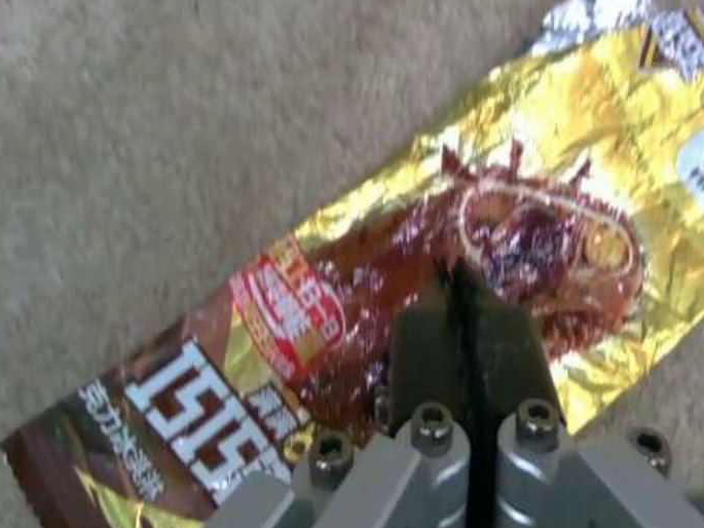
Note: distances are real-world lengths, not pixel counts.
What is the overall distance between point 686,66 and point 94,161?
155 mm

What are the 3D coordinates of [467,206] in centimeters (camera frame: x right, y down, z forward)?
(2.9, -1.1, 12.4)

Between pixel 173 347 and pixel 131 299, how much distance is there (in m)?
0.02

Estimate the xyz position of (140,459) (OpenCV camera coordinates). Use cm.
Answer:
(-4.6, 3.2, 11.3)

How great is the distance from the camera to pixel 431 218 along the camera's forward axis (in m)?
0.12

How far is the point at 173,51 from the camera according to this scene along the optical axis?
13.8cm

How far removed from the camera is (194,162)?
0.14 meters

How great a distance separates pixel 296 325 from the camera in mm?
120

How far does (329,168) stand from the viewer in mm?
134

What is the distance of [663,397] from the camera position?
0.419 feet

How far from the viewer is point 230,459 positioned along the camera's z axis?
0.12 metres

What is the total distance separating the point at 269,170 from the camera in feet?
0.44

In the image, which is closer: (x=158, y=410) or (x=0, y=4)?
(x=158, y=410)

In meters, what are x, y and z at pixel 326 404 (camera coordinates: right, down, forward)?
(-0.006, 0.025, 0.118)

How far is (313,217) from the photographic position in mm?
125

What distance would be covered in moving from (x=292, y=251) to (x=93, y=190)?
5.3cm

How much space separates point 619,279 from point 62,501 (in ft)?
0.45

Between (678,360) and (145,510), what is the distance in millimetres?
138

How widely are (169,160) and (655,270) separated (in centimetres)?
12.7

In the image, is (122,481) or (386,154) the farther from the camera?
(386,154)
